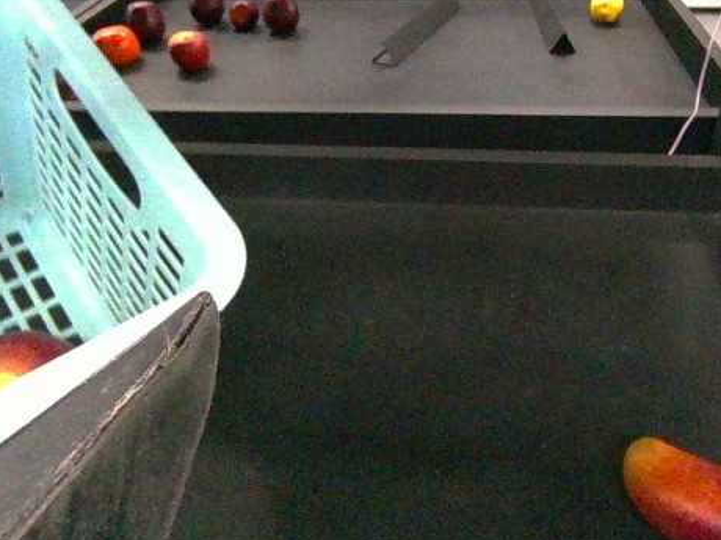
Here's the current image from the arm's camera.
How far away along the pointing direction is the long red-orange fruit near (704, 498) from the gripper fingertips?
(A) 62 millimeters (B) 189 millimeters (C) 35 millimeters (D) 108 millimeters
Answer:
(B) 189 millimeters
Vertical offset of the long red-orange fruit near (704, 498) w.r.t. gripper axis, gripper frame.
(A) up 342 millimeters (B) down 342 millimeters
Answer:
(B) down 342 millimeters
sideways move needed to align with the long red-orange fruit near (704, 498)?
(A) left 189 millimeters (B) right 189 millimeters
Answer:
(B) right 189 millimeters
